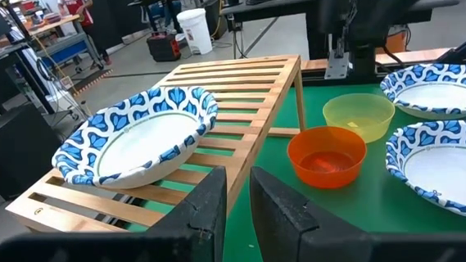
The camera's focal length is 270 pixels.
What side-to-side motion aligns the claw with the small orange bowl located at <327, 149>? I need it in millimeters. My estimate is 193 mm to the right.
In the photo, does the white bowl located at <130, 146> appear to the left of the hand? (yes/no) Yes
How much farther forward along the gripper's axis is the white bowl located at <130, 146> than the fingertips? I need it in millimeters. 199 mm along the approach axis.
What's the z-distance of the small orange bowl located at <327, 149> from the camera? I need it in millimeters. Somewhere near 477 mm.
